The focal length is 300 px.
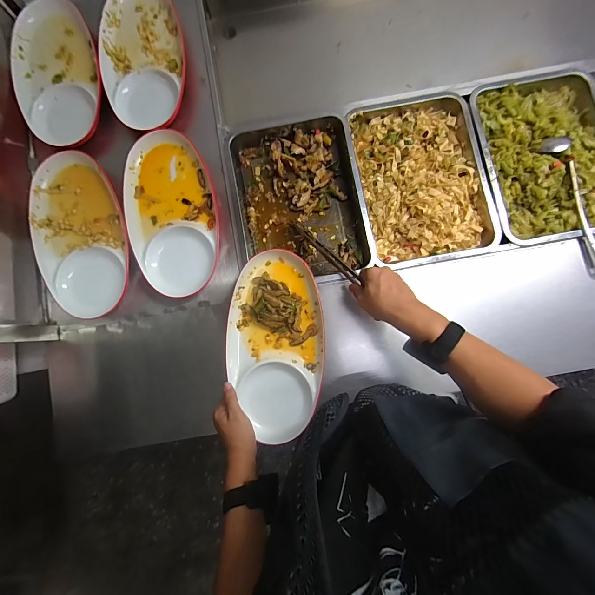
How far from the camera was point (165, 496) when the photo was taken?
127.3cm

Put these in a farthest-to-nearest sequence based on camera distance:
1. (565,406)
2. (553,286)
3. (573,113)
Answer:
(573,113) → (553,286) → (565,406)

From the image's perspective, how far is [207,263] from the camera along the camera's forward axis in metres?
0.602

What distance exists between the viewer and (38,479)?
1.404 m

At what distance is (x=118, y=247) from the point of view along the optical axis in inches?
24.08

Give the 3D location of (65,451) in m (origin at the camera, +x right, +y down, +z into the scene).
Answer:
(-0.461, 0.306, 0.602)

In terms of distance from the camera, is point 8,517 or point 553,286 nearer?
point 553,286

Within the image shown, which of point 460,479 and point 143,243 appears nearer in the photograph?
point 460,479

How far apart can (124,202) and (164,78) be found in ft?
0.947

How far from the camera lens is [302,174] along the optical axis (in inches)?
25.86

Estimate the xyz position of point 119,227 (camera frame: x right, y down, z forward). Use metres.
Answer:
(-0.367, -0.144, 0.624)

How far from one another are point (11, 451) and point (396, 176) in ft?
6.321

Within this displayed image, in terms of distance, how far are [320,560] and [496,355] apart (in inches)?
11.78

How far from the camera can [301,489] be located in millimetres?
293

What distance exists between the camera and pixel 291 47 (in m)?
0.746

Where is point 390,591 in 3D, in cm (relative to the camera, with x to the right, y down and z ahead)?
(7.1, 22.4, 23.0)

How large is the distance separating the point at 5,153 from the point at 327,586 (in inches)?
37.40

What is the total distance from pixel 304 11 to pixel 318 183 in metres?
0.457

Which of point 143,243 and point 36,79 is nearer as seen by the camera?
point 143,243

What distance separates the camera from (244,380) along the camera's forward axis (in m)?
0.557

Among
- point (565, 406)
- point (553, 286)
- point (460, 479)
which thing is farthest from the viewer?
point (553, 286)

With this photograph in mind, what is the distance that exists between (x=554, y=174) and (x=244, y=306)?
0.671m

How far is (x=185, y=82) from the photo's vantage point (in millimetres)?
645
